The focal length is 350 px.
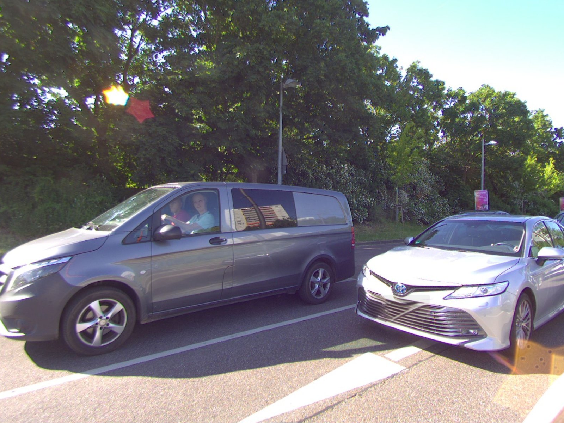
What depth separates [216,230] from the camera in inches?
179

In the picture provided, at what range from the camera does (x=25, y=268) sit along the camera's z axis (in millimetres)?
3527

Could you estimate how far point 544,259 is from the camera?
4.10m

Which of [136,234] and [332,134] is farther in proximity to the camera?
[332,134]

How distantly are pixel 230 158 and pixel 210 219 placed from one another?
1284 cm

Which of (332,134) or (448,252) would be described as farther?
(332,134)

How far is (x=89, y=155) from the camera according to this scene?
15185 mm

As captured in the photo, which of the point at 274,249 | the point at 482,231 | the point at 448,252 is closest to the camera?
the point at 448,252

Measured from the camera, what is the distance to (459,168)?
31.8 metres

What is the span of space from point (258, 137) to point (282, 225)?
1088 centimetres

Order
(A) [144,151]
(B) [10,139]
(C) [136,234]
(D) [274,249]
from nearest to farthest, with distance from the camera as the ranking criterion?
(C) [136,234], (D) [274,249], (A) [144,151], (B) [10,139]

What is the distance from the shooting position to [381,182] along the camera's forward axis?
986 inches

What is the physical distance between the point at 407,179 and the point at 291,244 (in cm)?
1856

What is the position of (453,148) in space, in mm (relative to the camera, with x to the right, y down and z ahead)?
(16550, -5815, 33435)

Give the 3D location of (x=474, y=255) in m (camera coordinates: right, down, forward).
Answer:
(2.27, 0.50, 4.09)

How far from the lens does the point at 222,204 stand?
4656 millimetres

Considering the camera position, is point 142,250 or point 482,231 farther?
point 482,231

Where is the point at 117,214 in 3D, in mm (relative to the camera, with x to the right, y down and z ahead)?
(-2417, 38, 5162)

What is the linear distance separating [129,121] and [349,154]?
15.8 m

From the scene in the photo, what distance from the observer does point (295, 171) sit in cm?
2027

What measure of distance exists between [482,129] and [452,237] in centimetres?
2670

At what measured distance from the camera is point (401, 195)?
25340mm

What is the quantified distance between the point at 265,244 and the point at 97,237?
2108mm
